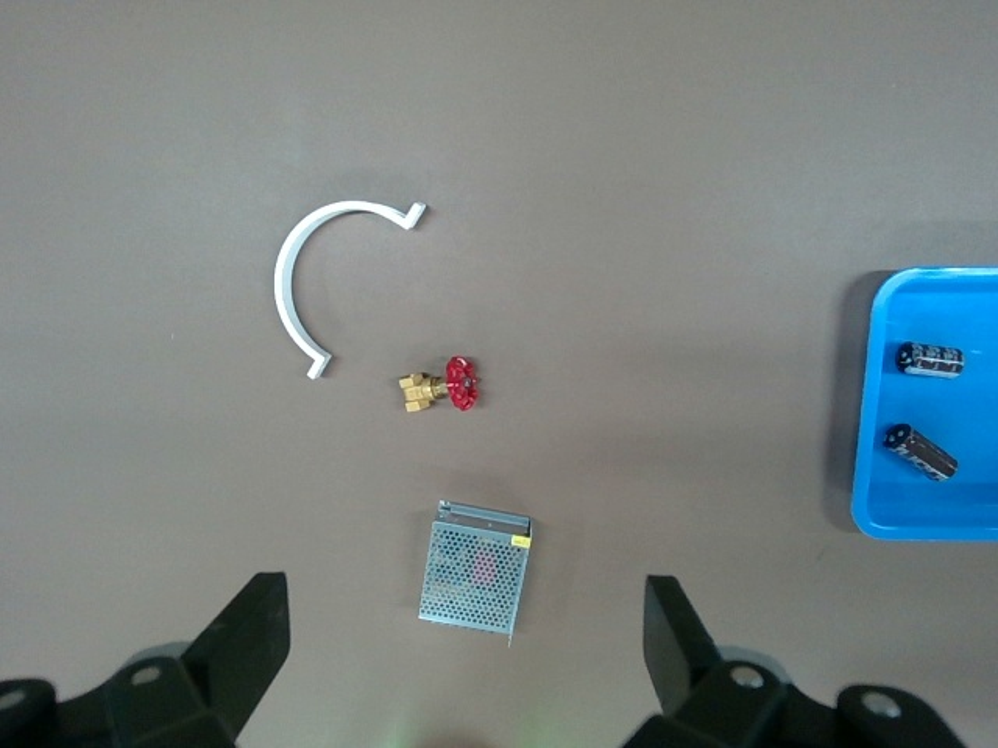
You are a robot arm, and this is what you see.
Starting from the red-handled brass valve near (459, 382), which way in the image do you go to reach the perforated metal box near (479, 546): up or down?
down
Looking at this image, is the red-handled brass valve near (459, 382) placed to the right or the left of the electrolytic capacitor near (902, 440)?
left
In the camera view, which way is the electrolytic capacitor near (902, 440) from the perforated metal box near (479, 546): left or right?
right
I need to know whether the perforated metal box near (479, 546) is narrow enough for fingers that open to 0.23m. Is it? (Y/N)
Y
